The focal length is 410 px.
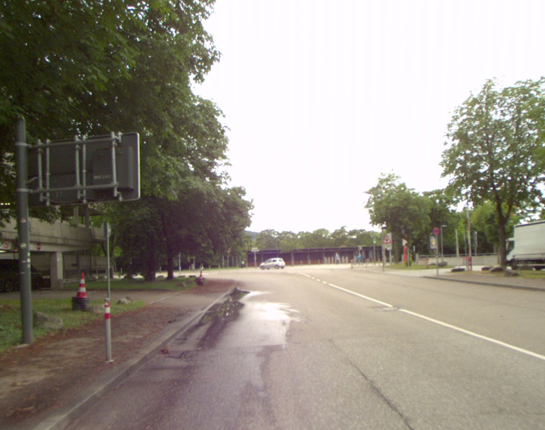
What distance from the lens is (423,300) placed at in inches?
549

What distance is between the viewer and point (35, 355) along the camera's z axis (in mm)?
7082

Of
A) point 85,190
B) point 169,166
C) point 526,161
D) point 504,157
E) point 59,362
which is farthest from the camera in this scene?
point 504,157

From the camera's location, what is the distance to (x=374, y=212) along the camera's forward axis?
4232 cm

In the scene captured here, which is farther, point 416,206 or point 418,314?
point 416,206

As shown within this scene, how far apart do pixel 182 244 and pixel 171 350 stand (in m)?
23.4

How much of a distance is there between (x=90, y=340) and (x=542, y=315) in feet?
34.3

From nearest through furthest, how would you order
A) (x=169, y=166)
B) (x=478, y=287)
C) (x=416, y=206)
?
1. (x=169, y=166)
2. (x=478, y=287)
3. (x=416, y=206)

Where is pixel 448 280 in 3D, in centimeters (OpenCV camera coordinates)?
(943, 357, 2210)

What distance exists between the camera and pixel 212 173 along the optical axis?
87.1 feet

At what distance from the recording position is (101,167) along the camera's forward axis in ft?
25.7

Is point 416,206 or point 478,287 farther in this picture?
point 416,206

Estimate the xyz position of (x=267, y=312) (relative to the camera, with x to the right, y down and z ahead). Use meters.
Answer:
(-0.18, 3.15, 12.95)

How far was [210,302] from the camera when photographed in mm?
17499

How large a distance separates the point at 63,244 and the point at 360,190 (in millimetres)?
31092

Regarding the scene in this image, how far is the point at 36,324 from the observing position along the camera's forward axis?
351 inches

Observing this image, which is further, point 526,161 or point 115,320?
point 526,161

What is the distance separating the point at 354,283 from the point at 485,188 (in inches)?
427

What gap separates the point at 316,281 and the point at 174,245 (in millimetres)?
10376

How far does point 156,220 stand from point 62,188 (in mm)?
19476

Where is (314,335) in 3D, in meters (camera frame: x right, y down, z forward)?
(0.90, 2.63, 8.76)

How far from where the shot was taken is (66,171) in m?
8.19

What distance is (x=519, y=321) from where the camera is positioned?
918 centimetres
